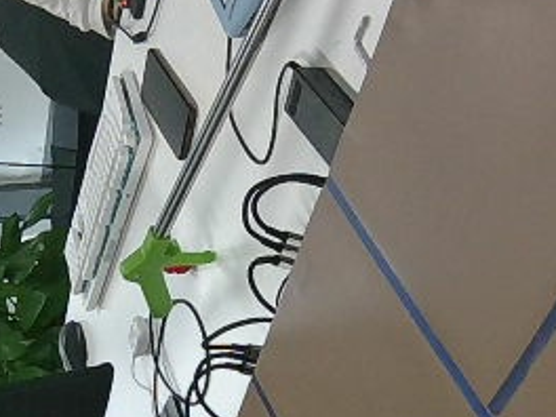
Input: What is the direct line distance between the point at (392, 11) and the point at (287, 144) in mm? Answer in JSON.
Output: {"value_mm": 312}
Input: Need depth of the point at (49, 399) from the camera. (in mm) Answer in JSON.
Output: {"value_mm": 1071}
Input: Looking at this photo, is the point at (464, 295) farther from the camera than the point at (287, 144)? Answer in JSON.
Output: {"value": false}
